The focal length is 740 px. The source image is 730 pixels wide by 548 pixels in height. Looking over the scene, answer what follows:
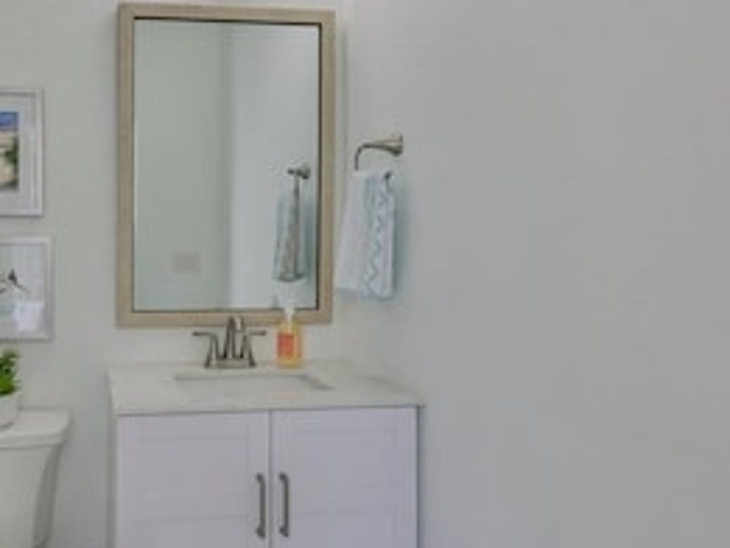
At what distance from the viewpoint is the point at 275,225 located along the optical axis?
227 cm

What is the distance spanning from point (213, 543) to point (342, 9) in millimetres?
1626

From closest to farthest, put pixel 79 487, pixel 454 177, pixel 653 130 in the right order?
1. pixel 653 130
2. pixel 454 177
3. pixel 79 487

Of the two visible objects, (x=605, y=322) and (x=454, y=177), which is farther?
(x=454, y=177)

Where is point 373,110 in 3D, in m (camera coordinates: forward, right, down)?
(2.12, 0.01, -0.46)

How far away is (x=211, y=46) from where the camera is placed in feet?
7.24

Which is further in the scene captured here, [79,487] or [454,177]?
[79,487]

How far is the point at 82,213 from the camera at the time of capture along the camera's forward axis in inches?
83.0

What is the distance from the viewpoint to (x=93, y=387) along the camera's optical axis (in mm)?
2113

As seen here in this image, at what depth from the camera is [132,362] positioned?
2.15 metres

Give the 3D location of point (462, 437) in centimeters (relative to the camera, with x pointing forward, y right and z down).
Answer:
(159, 19, 34)

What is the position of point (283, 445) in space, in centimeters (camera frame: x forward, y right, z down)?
(168, -19, 39)

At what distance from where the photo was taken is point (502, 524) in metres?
1.44

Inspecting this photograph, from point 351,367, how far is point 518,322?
908mm

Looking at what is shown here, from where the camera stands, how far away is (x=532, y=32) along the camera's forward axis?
4.48 feet

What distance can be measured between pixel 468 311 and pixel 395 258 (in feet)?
1.30

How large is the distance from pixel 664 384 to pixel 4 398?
5.18 feet

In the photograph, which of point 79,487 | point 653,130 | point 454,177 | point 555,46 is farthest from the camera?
point 79,487

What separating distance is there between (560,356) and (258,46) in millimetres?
1437

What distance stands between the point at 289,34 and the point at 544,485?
1.56 meters

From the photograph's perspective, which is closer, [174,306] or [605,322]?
[605,322]

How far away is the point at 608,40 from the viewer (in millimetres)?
1179

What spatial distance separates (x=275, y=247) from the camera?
2.27 meters
